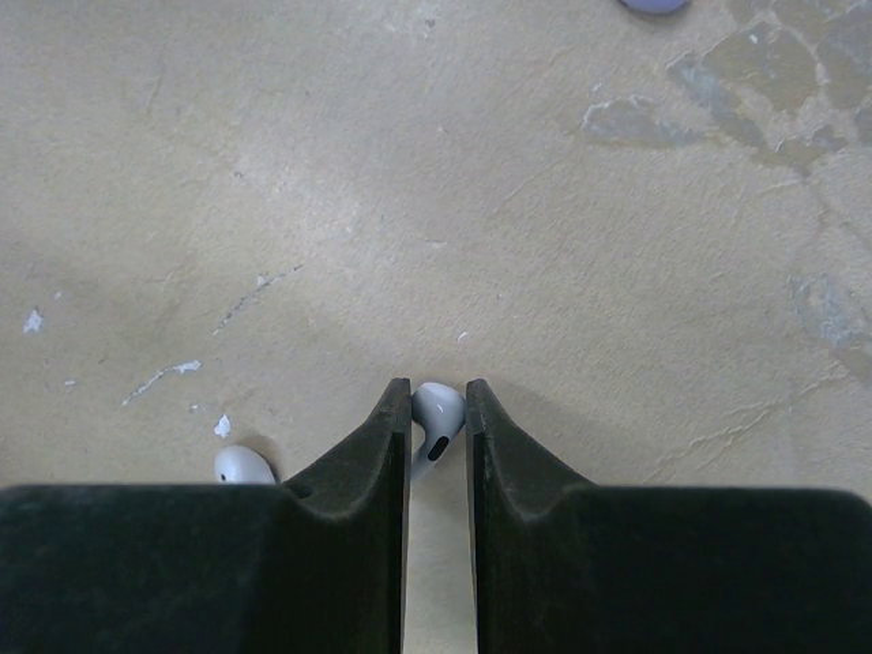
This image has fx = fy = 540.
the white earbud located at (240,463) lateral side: Left.
